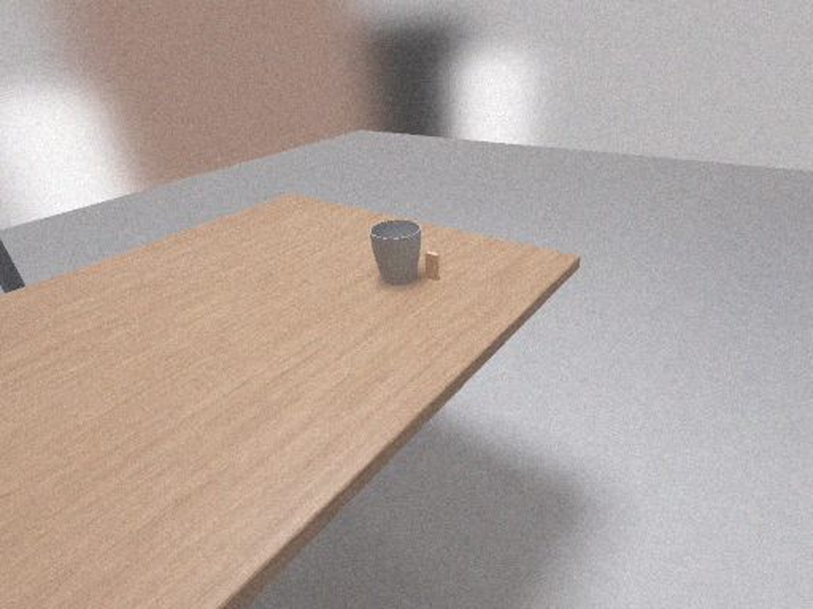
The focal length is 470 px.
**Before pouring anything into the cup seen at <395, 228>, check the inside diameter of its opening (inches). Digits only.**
3.6

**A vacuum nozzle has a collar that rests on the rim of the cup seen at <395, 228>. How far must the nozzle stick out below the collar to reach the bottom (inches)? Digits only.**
3.7

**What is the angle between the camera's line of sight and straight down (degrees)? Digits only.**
59

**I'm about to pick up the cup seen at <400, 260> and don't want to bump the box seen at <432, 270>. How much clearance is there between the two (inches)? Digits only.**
0.4

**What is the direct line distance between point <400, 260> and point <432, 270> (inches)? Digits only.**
2.9

